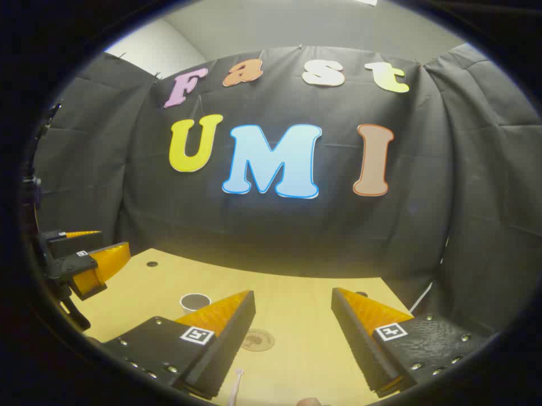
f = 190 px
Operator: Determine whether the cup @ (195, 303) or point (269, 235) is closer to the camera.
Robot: The cup @ (195, 303).
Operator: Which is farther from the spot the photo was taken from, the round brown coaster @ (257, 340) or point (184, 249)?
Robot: Point (184, 249).
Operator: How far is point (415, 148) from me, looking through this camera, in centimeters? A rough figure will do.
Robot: 55 centimeters.
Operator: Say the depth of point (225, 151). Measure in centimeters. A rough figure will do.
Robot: 72 centimeters.
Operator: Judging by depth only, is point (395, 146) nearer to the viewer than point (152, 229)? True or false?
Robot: True.
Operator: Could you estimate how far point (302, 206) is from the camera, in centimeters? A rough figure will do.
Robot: 64 centimeters.
